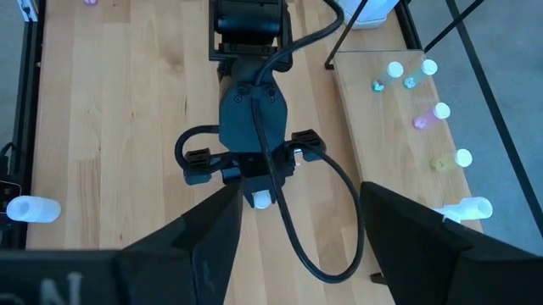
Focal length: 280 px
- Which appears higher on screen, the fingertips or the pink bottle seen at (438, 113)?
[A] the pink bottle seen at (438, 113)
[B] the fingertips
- [A]
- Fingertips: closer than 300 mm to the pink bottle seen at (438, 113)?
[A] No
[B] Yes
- [A]
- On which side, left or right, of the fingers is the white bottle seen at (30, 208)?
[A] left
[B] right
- [A]
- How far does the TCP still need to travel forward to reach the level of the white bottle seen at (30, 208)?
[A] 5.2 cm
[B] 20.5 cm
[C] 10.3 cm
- [B]
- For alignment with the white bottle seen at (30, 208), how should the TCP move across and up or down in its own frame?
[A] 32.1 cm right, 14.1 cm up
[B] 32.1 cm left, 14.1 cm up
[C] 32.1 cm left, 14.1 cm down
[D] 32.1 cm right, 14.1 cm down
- [C]
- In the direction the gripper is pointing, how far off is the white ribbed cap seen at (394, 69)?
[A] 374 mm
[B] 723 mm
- [A]
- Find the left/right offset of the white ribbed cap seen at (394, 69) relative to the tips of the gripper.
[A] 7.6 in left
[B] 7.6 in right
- [B]
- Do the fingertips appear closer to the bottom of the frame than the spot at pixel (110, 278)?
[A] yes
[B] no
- [B]
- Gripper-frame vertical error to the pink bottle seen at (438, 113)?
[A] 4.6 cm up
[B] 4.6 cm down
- [B]
